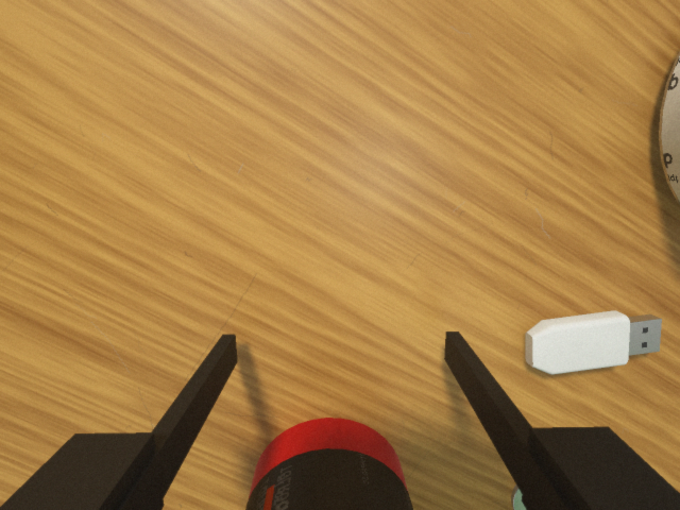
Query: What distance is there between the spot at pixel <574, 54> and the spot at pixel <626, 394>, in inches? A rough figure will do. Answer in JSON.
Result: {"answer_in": 5}
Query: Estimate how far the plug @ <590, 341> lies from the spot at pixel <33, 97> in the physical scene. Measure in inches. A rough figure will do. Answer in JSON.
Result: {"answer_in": 7}
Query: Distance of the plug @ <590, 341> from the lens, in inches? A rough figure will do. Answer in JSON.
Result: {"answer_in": 5}
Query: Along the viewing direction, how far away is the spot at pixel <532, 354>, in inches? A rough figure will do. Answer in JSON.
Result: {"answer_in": 5}
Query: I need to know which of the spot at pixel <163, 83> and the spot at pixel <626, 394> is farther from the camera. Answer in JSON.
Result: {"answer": "spot at pixel <626, 394>"}
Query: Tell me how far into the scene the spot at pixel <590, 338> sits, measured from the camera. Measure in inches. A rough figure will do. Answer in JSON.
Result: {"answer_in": 5}
